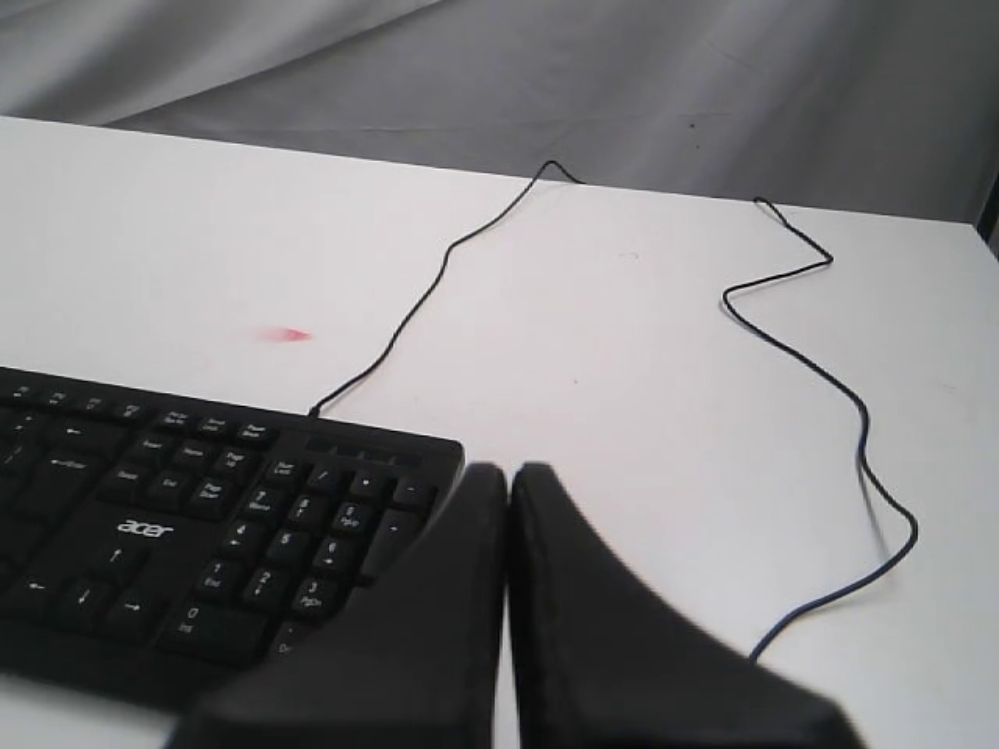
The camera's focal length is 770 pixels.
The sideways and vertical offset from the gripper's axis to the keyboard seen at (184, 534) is 12 centimeters to the left and 9 centimeters down.
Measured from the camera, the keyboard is 29 centimeters away.
